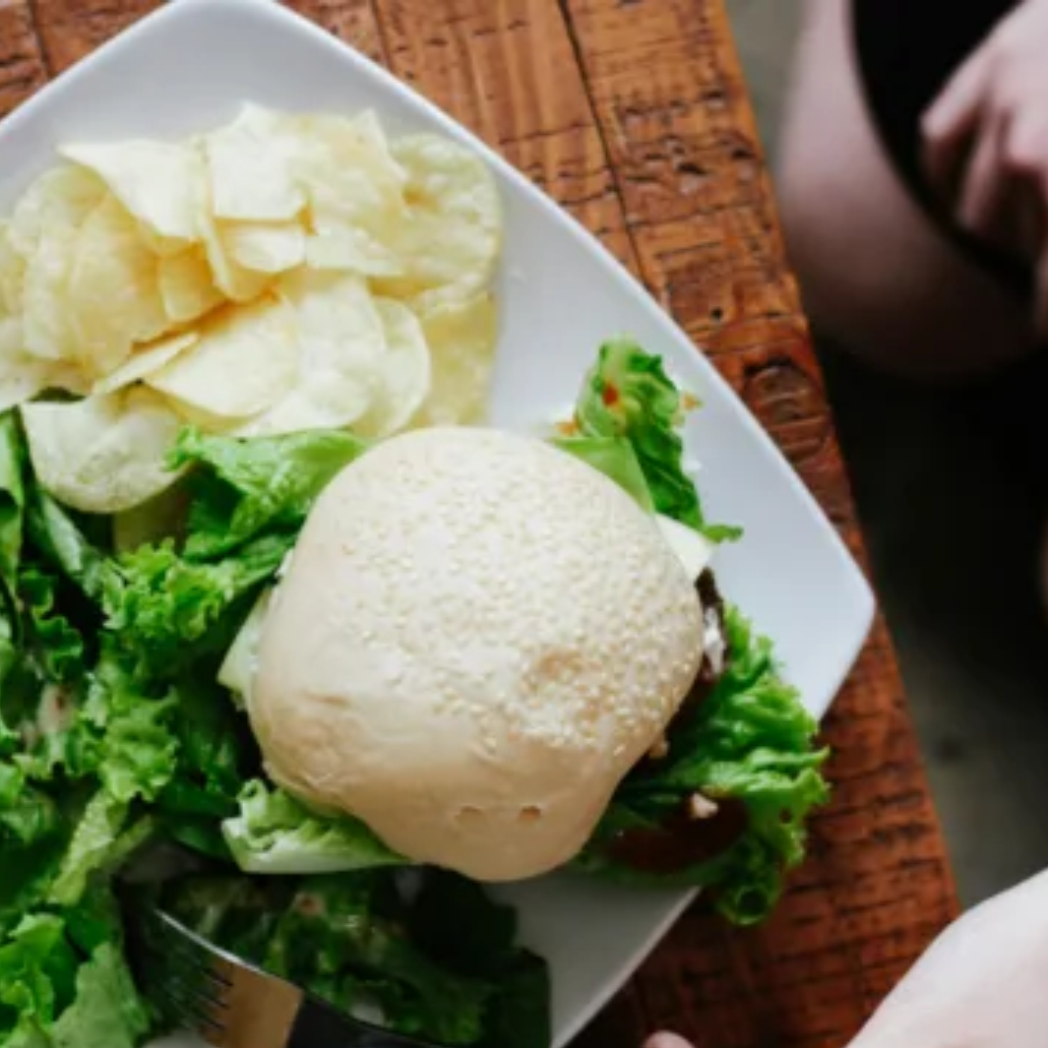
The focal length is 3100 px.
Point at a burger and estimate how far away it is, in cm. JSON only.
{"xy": [521, 668], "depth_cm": 68.4}
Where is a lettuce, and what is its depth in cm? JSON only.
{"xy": [382, 952], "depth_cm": 74.0}
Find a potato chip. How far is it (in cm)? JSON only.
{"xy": [51, 255], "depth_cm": 72.2}
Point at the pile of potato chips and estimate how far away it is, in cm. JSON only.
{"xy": [228, 296], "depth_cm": 72.4}
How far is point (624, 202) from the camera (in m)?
0.771
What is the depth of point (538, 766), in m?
0.686
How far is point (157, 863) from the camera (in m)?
0.746
